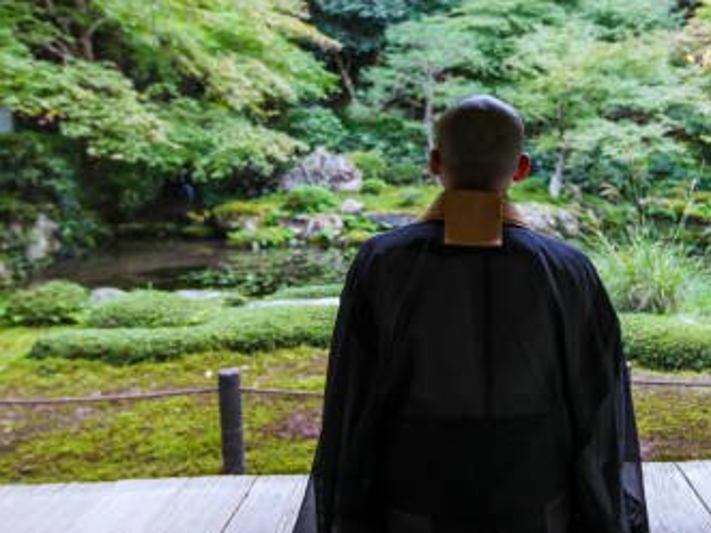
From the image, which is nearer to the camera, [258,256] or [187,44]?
[187,44]

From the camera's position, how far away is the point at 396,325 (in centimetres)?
129

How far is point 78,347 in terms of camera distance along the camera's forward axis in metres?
4.01

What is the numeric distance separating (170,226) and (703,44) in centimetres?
795

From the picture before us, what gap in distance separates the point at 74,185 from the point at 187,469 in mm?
6065

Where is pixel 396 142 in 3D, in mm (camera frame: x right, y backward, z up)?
(705, -11383, 2086)

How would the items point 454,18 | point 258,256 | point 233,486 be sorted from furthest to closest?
point 454,18 > point 258,256 > point 233,486

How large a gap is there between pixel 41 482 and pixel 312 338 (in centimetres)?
176

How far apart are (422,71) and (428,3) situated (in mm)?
2228

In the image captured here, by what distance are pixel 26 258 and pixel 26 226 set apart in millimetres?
332

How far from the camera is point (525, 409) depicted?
126cm

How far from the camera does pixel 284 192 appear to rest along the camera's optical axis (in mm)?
10165

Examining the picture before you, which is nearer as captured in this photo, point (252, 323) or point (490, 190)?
point (490, 190)

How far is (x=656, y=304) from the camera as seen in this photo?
13.8 ft

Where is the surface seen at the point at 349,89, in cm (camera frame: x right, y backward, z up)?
(-9, -1197, 314)

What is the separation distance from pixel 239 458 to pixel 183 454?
1.46ft

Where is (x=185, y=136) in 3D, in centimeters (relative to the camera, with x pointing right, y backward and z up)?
(-150, -633, 118)

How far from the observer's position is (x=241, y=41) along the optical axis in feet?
22.1

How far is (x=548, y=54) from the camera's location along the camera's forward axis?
832 centimetres

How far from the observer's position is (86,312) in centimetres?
492

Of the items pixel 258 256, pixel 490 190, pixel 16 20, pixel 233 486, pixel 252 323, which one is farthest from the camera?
pixel 258 256

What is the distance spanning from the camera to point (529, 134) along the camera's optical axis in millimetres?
9807

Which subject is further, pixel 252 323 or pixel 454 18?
pixel 454 18
